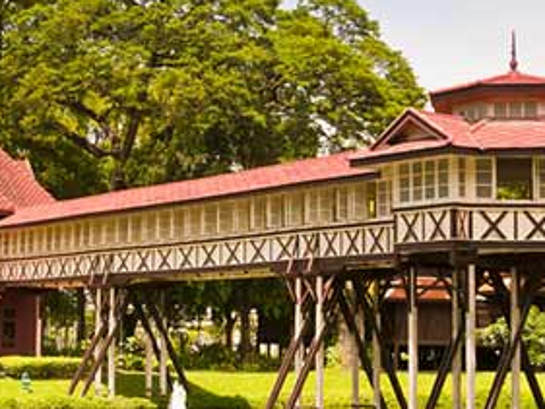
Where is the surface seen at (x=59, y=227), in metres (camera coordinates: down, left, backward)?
(0.78, 7.15, -48.86)

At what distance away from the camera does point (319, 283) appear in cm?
3591

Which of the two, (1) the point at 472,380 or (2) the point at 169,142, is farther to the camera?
(2) the point at 169,142

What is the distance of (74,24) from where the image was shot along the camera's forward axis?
57.8 m

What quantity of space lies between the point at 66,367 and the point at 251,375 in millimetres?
6550

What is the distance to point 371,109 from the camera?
5830cm

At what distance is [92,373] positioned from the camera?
45.0 metres

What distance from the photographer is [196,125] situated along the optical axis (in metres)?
55.8

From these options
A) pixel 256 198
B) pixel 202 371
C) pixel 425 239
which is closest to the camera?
pixel 425 239

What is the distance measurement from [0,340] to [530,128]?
27.5 m

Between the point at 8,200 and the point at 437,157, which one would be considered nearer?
the point at 437,157

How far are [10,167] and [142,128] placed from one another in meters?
8.92

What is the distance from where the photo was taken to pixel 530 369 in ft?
112

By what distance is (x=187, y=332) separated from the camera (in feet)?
234

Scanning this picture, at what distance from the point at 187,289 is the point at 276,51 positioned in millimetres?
10235

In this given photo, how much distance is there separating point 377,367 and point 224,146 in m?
22.9

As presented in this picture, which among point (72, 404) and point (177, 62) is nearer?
point (72, 404)

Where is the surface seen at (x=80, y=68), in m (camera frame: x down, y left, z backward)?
(-5.32, 7.52, -57.07)

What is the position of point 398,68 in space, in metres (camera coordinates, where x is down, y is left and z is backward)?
(-5.59, -5.19, -60.22)

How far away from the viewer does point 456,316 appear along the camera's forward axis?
32524mm

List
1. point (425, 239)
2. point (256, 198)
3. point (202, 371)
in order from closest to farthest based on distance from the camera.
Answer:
point (425, 239) → point (256, 198) → point (202, 371)

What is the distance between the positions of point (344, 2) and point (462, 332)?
26.4 meters

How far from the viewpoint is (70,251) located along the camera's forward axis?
157 ft
